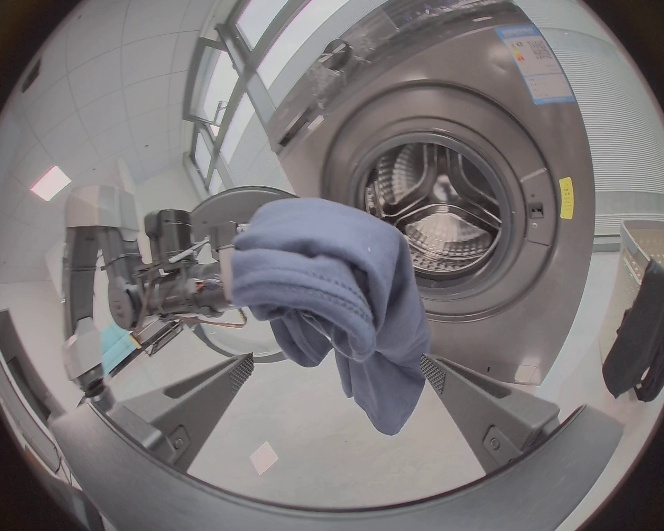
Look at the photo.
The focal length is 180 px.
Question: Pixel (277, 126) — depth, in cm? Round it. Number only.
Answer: 35

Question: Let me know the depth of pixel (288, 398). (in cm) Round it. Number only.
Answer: 59

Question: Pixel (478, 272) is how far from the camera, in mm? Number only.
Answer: 268

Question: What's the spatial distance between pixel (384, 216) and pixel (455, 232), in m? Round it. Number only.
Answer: 0.26

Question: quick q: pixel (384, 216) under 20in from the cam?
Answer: no

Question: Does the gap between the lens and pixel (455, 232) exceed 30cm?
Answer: yes

